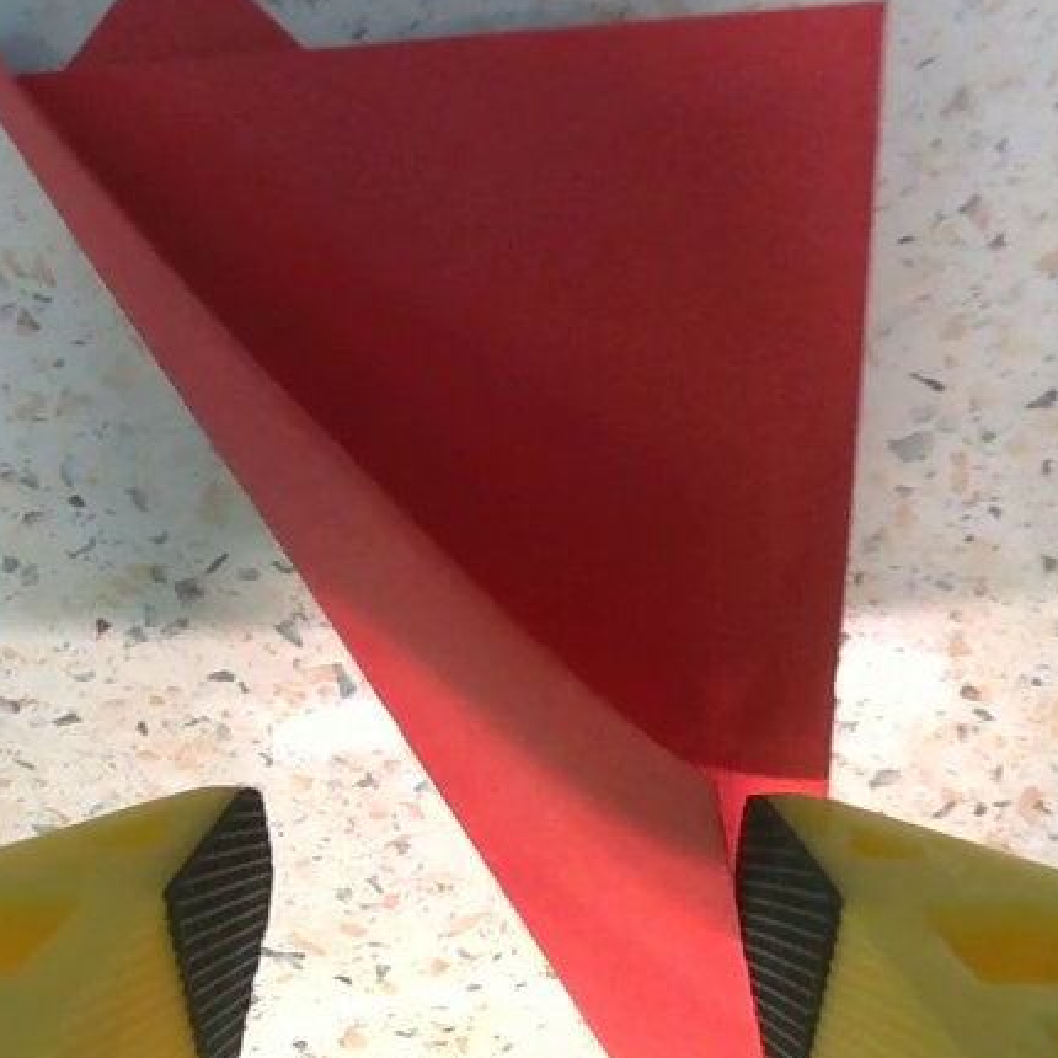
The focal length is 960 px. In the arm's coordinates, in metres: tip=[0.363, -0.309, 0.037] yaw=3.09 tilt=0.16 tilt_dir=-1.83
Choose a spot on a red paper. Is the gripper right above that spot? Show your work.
Red paper: pixel (503, 301)
Spot straight below the gripper: (498, 730)
Offset right in the image: about 0.000 m
Offset up in the image: about 0.049 m
Image right, in the arm's axes = (cos(yaw), sin(yaw)) = (cos(3.09), sin(3.09)) = (-0.999, 0.052)
Image up, in the arm's axes = (-sin(yaw), cos(yaw)) = (-0.052, -0.999)
Move = offset right * image right + offset up * image up = 0.000 * (-0.999, 0.052) + 0.049 * (-0.052, -0.999) = (-0.003, -0.049) m
Target = tip + move = (0.363, -0.309) + (-0.003, -0.049) = (0.360, -0.358) m
Distance to move = sqrt((-0.003)^2 + (-0.049)^2) = 0.049 m
Lined up (within 0.02 m)? 0.049 >= 0.02, so no
